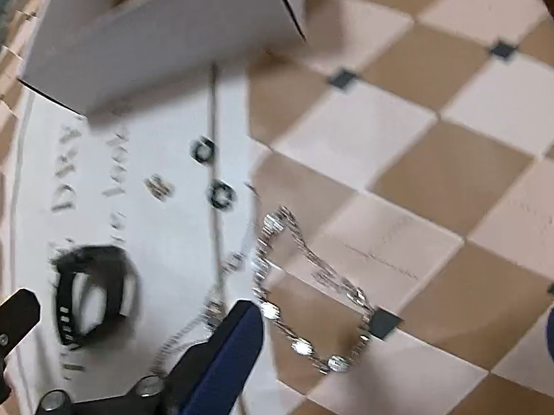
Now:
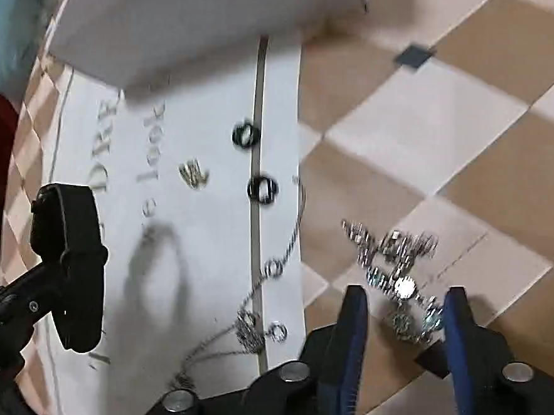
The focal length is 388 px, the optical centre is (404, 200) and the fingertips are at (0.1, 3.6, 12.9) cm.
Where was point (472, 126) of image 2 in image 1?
[391, 133]
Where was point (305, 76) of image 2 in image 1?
[252, 98]
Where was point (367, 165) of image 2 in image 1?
[308, 170]
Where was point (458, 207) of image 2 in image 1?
[382, 198]
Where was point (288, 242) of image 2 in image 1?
[246, 238]
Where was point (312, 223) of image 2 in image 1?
[265, 221]
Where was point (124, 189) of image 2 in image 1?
[91, 205]
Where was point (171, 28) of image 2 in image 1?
[132, 61]
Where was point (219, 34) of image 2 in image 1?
[175, 64]
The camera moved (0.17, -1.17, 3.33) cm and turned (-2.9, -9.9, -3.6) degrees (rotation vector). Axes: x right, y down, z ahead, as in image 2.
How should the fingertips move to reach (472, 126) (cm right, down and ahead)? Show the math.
In image 1: (391, 133)
Lens distortion: too large to triangulate
Depth by eye ≈ 14.5 cm
Right of the camera = (x − centre x) × depth ÷ focal length = (472 − 404) × 14.5 ÷ 388 = 2.5 cm
Down from the camera = (y − centre y) × depth ÷ focal length = (126 − 200) × 14.5 ÷ 388 = -2.8 cm
From the fingertips = (right, down, depth) − fingertips = (2.5, -2.8, 14.5) − (0.1, 3.6, 12.9) = (2.4, -6.4, 1.6) cm
If I closed now, would that point be between the fingertips? no
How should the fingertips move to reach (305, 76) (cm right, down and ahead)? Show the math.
In image 1: (252, 98)
Lens distortion: too large to triangulate
Depth by eye ≈ 16.8 cm
Right of the camera ≈ -4.6 cm
Down from the camera ≈ -5.7 cm
From the fingertips = (right, down, depth) − fingertips = (-4.6, -5.7, 16.8) − (0.1, 3.6, 12.9) = (-4.7, -9.3, 3.9) cm
If I closed now, would that point be between the fingertips? no
